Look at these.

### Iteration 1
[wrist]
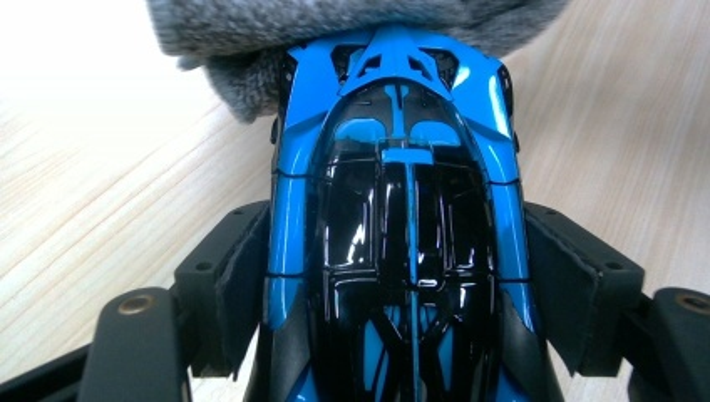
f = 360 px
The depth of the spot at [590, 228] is 18 cm.

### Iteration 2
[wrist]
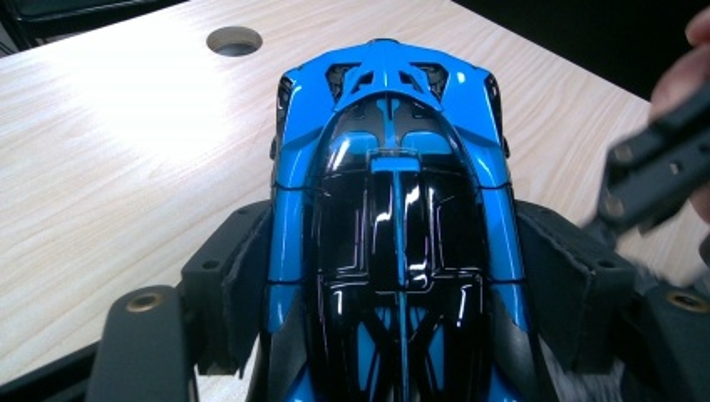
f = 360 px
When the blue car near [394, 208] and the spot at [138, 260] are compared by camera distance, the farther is the spot at [138, 260].
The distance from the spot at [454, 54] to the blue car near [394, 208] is 33 cm.
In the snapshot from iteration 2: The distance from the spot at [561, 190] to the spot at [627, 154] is 16 cm.
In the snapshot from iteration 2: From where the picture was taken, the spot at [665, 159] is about 12 cm away.
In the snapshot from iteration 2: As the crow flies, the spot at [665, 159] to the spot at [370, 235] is 11 cm.
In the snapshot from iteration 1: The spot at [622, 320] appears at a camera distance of 6 cm.
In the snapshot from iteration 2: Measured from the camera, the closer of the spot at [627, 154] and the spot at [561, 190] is the spot at [627, 154].
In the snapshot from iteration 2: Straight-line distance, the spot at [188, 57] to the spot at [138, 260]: 19 cm.
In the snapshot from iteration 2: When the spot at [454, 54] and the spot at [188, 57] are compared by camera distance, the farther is the spot at [454, 54].
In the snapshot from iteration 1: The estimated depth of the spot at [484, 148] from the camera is 9 cm.
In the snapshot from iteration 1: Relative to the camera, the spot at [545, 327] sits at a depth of 8 cm.
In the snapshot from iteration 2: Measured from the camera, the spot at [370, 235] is 8 cm away.
